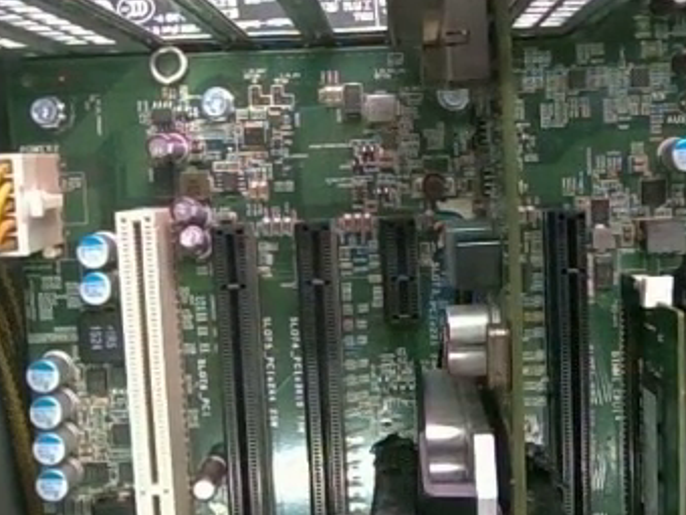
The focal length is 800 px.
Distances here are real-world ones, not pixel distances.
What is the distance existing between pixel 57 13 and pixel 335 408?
0.112 m

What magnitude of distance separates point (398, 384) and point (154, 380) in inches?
2.34

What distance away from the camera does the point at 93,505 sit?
0.207 meters

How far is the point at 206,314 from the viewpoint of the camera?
0.668ft

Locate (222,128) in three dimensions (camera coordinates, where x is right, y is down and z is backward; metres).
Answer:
(-0.029, -0.032, -0.199)

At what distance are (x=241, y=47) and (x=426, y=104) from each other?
0.047 metres

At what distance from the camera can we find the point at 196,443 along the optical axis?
8.13 inches

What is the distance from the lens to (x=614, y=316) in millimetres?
197

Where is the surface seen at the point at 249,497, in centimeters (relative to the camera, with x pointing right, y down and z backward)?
(-2.3, 6.1, -20.6)

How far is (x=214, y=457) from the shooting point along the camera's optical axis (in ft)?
0.678

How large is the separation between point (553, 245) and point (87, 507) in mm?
135

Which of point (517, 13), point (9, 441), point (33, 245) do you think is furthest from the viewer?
point (9, 441)

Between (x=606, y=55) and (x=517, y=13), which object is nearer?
(x=517, y=13)

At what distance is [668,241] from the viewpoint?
0.191 meters

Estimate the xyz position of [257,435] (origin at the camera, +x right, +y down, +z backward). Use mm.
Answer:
(-21, 45, -205)

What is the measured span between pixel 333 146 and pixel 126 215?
0.052 metres

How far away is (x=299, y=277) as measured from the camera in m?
0.196

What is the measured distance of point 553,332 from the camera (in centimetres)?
19.5

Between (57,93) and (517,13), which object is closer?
(517,13)

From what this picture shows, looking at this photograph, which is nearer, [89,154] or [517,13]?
[517,13]

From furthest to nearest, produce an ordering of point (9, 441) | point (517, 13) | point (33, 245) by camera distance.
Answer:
1. point (9, 441)
2. point (33, 245)
3. point (517, 13)

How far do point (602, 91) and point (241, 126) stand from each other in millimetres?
90

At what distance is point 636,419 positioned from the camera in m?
0.197
